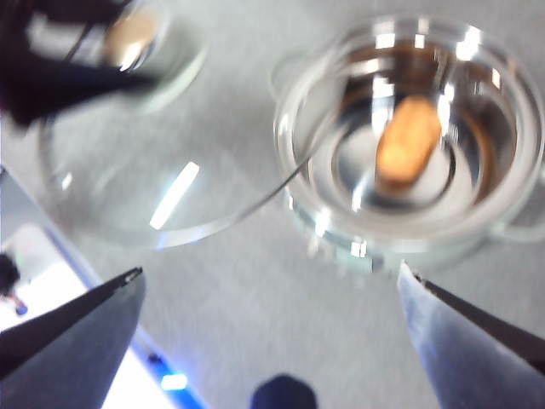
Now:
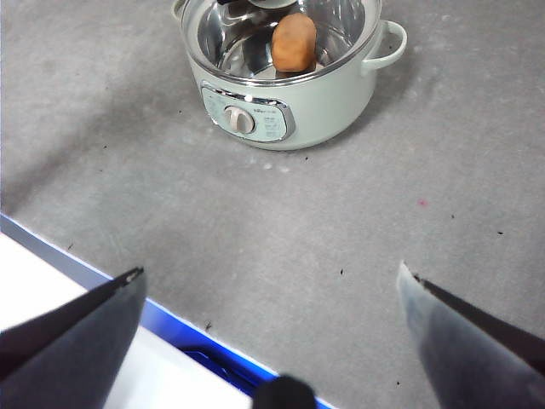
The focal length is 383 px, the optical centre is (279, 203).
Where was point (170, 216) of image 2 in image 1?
[226, 303]
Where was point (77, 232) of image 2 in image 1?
hidden
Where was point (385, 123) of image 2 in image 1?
[497, 259]
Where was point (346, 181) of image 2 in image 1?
hidden
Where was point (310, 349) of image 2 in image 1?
out of view
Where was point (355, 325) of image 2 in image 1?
out of view
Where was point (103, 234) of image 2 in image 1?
[158, 302]
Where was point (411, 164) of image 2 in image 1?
hidden
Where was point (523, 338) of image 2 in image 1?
on the gripper
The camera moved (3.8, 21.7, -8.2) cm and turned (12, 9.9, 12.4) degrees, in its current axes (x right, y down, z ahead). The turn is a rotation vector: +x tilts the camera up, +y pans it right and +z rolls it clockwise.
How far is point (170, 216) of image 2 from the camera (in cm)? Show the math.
Same point in image 1: (226, 303)
Lens distortion: small
With the camera's turn undone = (226, 303) rotated by (-12, -9.9, -12.4) degrees = (184, 419)
Shift in y = 419 - 216 = 203 px
Pixels from centre = 419 - 203 = 216 px
Depth = (focal length × move down - pixels from centre × move ahead) / shift = (383 × 21.7 - 216 × (-8.2)) / 203 = (8311.1 - (-1771.2)) / 203 = 10082.3 / 203 = 49.7 cm
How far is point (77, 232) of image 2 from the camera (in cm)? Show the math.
Same point in image 1: hidden, so can't triangulate
Estimated depth ≈ 50.3 cm
